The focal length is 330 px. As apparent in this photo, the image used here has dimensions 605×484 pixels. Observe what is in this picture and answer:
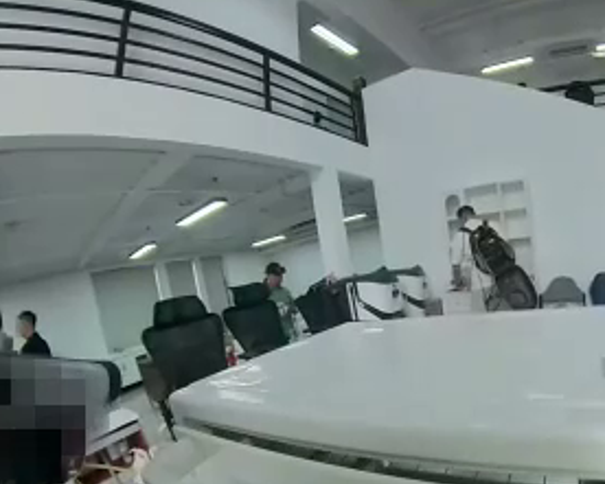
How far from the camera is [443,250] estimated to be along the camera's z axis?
3687mm

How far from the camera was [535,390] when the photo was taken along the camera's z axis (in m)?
0.107

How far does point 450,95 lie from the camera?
3.777m

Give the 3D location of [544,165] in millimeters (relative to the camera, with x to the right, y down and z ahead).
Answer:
(2392, -983, 2954)

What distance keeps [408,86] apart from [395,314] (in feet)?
9.787

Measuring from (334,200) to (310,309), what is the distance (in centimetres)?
157.7

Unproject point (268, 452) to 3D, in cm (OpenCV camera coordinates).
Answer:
(-2.6, 11.1, 16.5)

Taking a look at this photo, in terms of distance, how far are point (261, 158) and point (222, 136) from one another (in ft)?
1.613

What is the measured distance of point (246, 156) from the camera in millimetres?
3438

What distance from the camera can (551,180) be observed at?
2896 mm

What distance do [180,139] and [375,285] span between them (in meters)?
2.070

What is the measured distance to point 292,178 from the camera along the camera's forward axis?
188.53 inches

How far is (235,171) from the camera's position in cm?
430.1

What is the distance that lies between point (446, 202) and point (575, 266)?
164.0 cm

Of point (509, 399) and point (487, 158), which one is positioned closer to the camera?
point (509, 399)

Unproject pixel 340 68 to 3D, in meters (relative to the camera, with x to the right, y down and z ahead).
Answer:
(0.544, -3.359, 6.611)

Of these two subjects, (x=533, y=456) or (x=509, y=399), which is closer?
(x=533, y=456)

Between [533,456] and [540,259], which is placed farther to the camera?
[540,259]

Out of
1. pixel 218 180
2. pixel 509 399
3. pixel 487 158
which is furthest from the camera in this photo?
pixel 218 180

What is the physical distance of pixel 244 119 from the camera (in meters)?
3.359

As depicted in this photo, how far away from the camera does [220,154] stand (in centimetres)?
327.8

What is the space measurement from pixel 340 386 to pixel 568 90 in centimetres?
604.5

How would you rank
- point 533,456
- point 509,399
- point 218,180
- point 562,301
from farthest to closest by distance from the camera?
1. point 218,180
2. point 562,301
3. point 509,399
4. point 533,456
